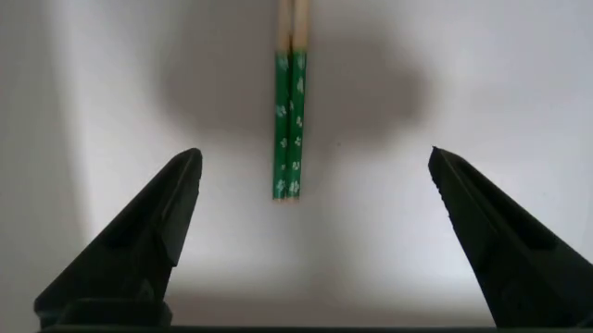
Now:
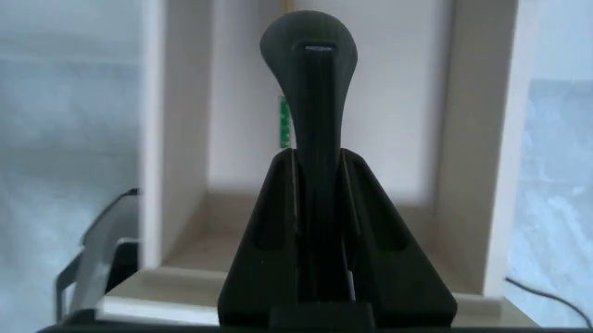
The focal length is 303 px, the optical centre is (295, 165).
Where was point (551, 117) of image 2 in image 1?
out of view
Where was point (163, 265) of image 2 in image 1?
out of view
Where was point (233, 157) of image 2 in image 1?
hidden
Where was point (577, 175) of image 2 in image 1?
out of view
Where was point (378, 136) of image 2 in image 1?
[515, 179]
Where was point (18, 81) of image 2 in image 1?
out of view
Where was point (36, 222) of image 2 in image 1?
out of view
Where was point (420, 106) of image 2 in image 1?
out of view
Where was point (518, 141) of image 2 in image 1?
out of view
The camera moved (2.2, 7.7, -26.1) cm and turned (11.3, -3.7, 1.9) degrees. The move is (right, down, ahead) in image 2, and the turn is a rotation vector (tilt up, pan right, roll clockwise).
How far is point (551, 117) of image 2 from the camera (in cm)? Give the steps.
In image 1: out of view, so can't triangulate
Depth ≈ 68.7 cm
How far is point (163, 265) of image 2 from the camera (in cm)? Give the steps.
In image 1: out of view, so can't triangulate
Depth ≈ 33.7 cm
